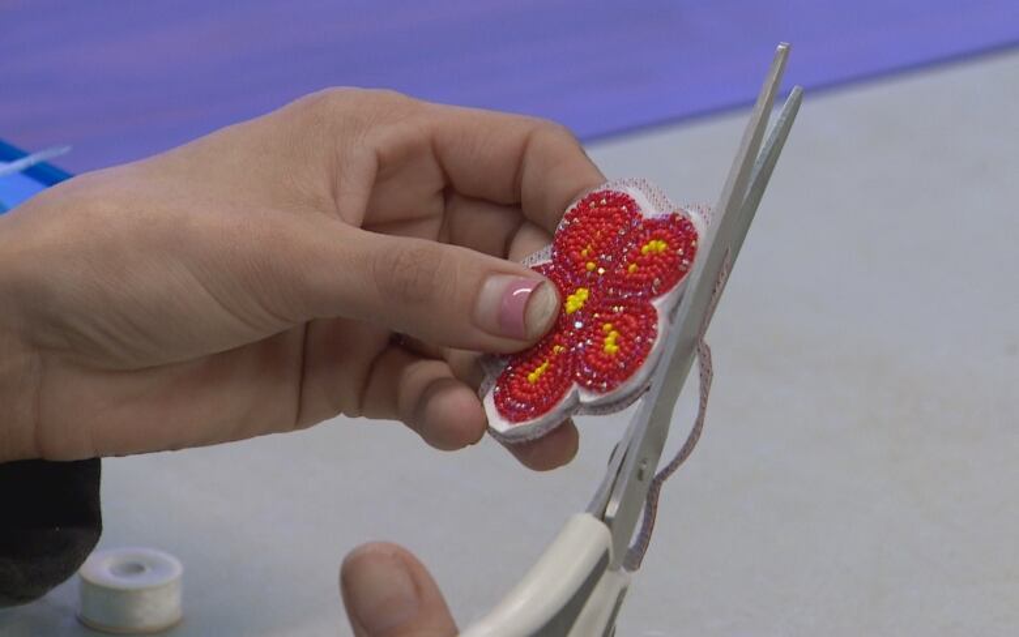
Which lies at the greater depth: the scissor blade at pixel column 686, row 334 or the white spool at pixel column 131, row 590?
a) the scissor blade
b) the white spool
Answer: b
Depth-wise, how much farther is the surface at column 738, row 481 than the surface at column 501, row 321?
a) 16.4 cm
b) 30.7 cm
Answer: a
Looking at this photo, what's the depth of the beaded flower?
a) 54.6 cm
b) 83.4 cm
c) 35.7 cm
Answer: a
